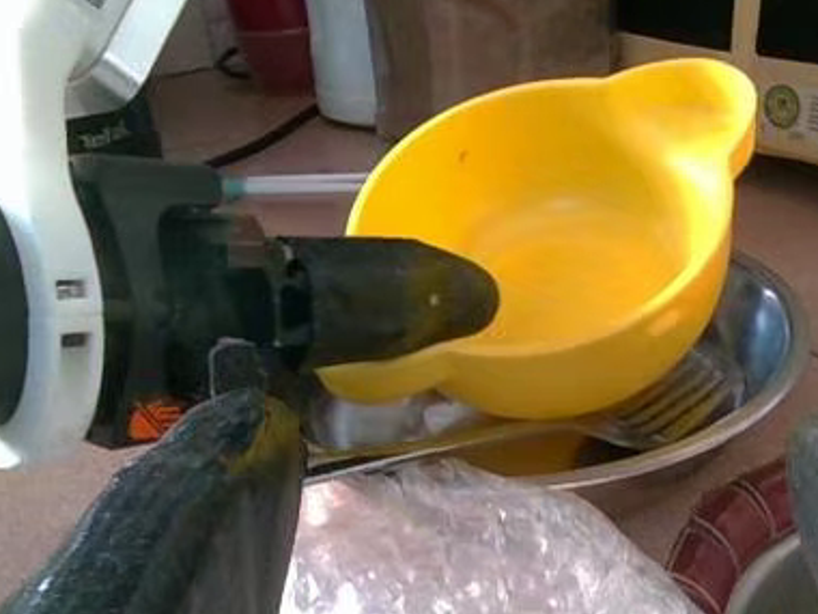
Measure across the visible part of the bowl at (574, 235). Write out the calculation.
Actual size ≈ 10.6 cm
Endpoints: (352, 211), (731, 252)
Size in pixels = √((731 − 352)² + (252 − 211)²) = 381 px
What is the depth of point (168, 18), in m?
0.18
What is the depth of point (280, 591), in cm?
9.0
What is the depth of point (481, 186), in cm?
27.9
